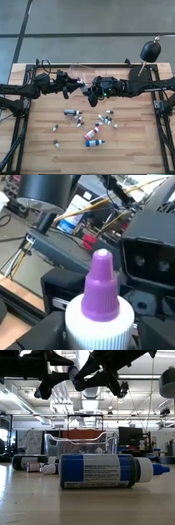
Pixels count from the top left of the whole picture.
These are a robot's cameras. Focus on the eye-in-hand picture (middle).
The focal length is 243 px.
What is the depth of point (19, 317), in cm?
71.5
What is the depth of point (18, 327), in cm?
68.2
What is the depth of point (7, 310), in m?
0.728
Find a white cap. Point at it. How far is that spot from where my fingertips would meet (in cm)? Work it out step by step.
Where the fingertips would meet: at (103, 325), depth ≈ 11.0 cm
White cap: at (100, 327), depth ≈ 9.5 cm
Forward = object depth - fingertip depth = 9.5 - 11.0 = -1.5 cm
Right of the fingertips ≈ -0.2 cm
Down from the fingertips ≈ -0.1 cm
Total distance = √(forward² + right² + down²) = √((-1.5)² + (-0.2)² + (-0.1)²) = 1.5 cm
